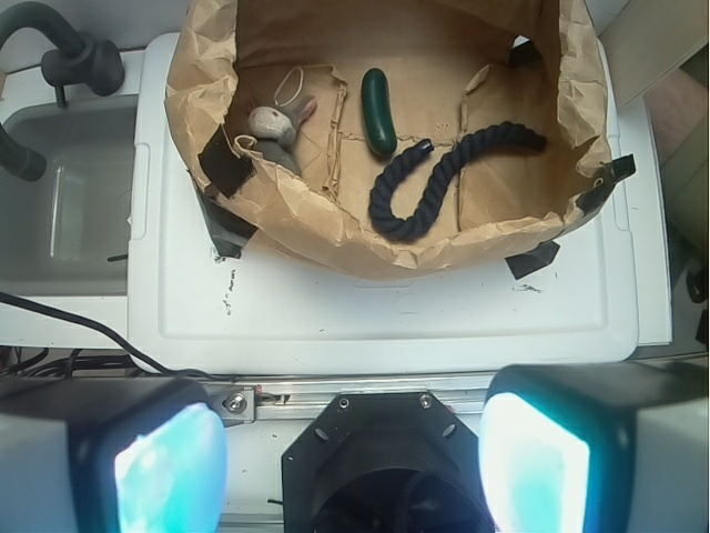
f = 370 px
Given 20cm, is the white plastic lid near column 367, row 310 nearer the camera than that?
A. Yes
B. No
B. No
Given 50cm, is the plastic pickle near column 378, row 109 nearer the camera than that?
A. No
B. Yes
B. Yes
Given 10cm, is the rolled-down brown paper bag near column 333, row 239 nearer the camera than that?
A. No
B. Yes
A. No
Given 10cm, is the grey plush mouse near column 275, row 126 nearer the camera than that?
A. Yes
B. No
B. No
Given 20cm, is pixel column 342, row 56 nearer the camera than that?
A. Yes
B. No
B. No
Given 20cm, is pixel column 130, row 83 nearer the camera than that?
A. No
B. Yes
A. No
